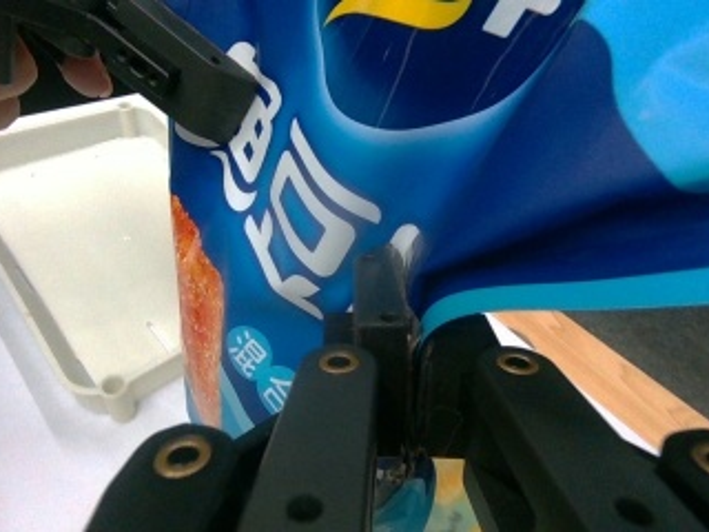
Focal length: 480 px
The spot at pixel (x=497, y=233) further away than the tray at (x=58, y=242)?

No

